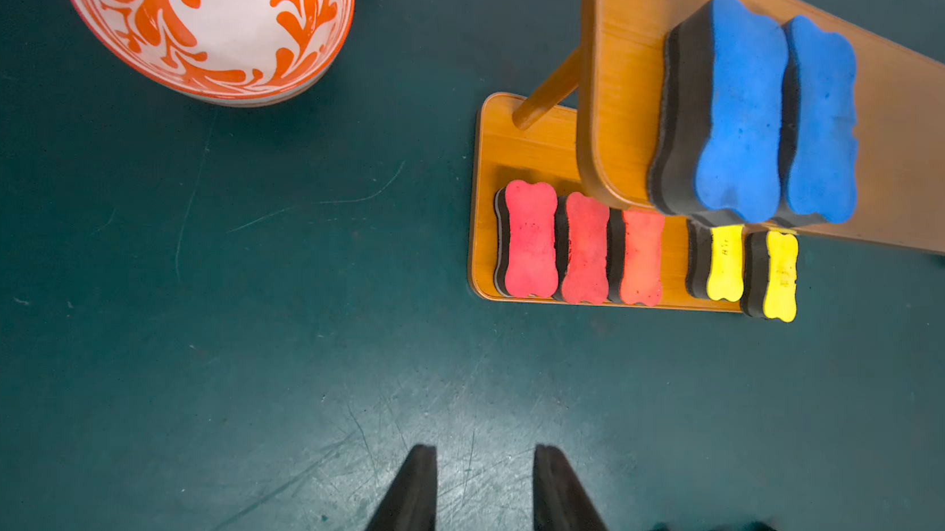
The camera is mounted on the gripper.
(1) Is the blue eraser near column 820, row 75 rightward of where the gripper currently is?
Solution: yes
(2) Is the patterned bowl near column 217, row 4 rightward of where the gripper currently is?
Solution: no
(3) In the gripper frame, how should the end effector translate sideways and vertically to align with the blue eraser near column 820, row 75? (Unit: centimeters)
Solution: right 12.2 centimeters, then up 7.9 centimeters
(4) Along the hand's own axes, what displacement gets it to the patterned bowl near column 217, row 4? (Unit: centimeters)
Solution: left 14.5 centimeters, then up 10.7 centimeters, then forward 17.8 centimeters
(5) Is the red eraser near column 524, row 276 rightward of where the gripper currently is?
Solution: yes
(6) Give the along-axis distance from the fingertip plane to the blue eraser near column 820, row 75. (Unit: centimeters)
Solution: around 9.0 centimeters
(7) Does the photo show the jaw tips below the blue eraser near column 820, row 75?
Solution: yes
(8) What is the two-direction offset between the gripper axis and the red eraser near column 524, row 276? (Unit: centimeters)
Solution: right 2.4 centimeters, then down 3.3 centimeters
